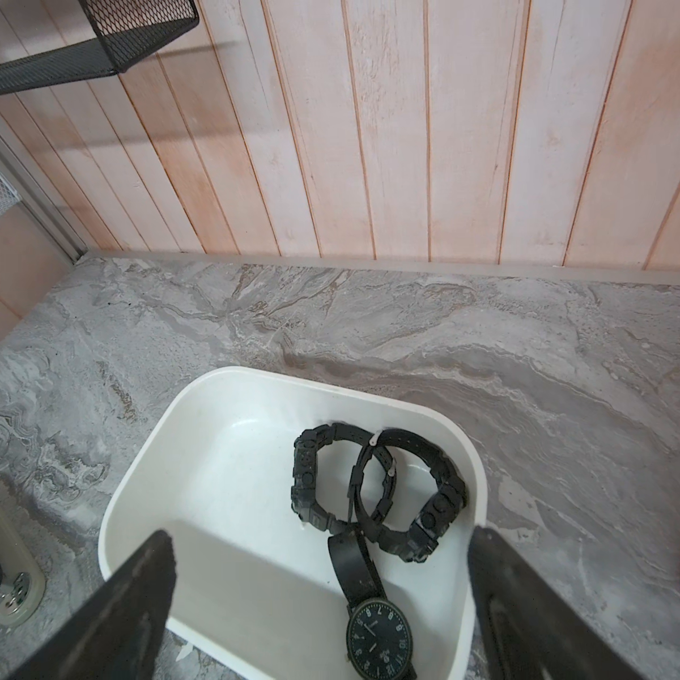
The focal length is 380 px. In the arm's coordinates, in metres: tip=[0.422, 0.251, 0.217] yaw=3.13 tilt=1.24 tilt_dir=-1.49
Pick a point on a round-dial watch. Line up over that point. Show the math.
Round-dial watch: at (373, 628)
Going straight down, the gripper lands at: (405, 651)
Error right in the picture ≈ -0.018 m
Error up in the picture ≈ 0.011 m
Picture right, in the arm's axes = (cos(yaw), sin(yaw)) = (cos(3.13), sin(3.13)) = (-1.000, 0.012)
Picture up, in the arm's axes = (-sin(yaw), cos(yaw)) = (-0.012, -1.000)
Move = error right × picture right + error up × picture up = -0.018 × (-1.000, 0.012) + 0.011 × (-0.012, -1.000) = (0.018, -0.011) m
Goal = tip + move = (0.422, 0.251) + (0.018, -0.011) = (0.440, 0.240) m
Distance to move = √(0.018² + (-0.011)²) = 0.021 m
Lined up before moving (within 0.02 m)? 0.021 ≥ 0.02, so no
